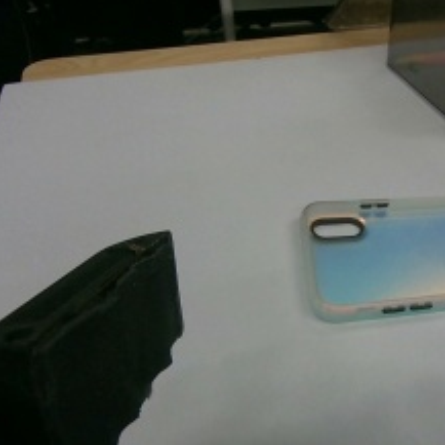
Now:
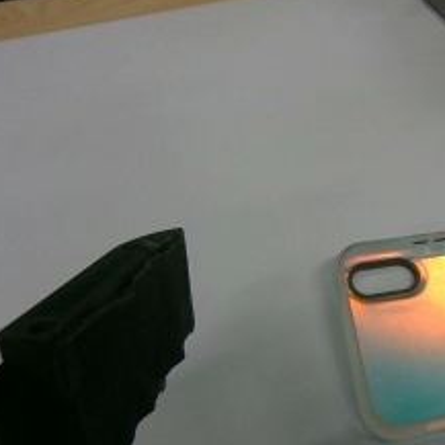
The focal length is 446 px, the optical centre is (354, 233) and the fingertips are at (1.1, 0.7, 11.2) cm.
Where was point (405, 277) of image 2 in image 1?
[353, 229]
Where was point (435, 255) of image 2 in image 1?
[378, 218]
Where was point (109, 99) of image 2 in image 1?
[142, 117]
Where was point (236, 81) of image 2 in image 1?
[240, 110]
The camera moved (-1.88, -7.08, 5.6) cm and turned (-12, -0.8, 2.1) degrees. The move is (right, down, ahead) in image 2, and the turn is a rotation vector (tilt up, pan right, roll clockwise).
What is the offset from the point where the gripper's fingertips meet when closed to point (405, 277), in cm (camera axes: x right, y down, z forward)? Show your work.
In image 1: (353, 229)
Lens distortion: small
Corrected for the turn = (353, 229) rotated by (12, 0.8, -2.1) degrees = (357, 134)
Shift in y = 134 - 277 = -143 px
Pixels from centre = 134 - 233 = -99 px
Depth = (focal length * move down - pixels from centre * move ahead) / shift = (446 * (-7.08) - (-99) * 5.6) / (-143) = (-3157.68 - (-554.4)) / (-143) = -2603.28 / (-143) = 18.2 cm
Right of the camera = (x - centre x) * depth / focal length = (405 - 354) * 18.2 / 446 = 2.1 cm
Down from the camera = (y - centre y) * depth / focal length = (277 - 233) * 18.2 / 446 = 1.8 cm
From the fingertips = (right, down, depth) - fingertips = (2.1, 1.8, 18.2) - (1.1, 0.7, 11.2) = (1.0, 1.1, 7.0) cm
Is that point where the fingertips would close? no
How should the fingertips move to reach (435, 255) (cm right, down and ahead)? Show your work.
In image 1: (378, 218)
Lens distortion: small
Corrected for the turn = (378, 218) rotated by (12, 0.8, -2.1) degrees = (383, 121)
Shift in y = 121 - 255 = -134 px
Pixels from centre = 121 - 233 = -112 px
Depth = (focal length * move down - pixels from centre * move ahead) / shift = (446 * (-7.08) - (-112) * 5.6) / (-134) = (-3157.68 - (-627.2)) / (-134) = -2530.48 / (-134) = 18.9 cm
Right of the camera = (x - centre x) * depth / focal length = (435 - 354) * 18.9 / 446 = 3.4 cm
Down from the camera = (y - centre y) * depth / focal length = (255 - 233) * 18.9 / 446 = 0.9 cm
From the fingertips = (right, down, depth) - fingertips = (3.4, 0.9, 18.9) - (1.1, 0.7, 11.2) = (2.3, 0.2, 7.7) cm
Is that point where the fingertips would close? no
